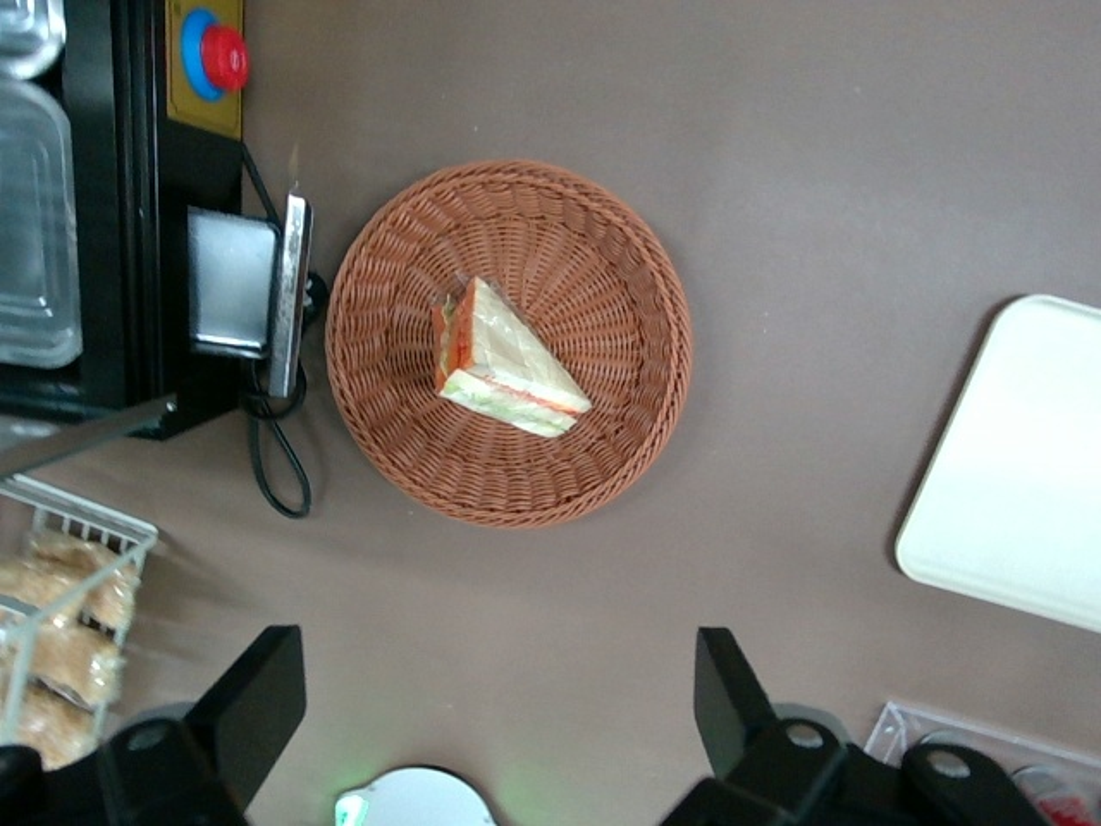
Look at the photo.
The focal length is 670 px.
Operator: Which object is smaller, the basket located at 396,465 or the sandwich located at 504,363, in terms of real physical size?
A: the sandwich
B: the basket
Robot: A
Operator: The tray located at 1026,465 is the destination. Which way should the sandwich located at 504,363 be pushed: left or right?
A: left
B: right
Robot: B
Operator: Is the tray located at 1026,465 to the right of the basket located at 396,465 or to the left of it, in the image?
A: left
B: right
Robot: B
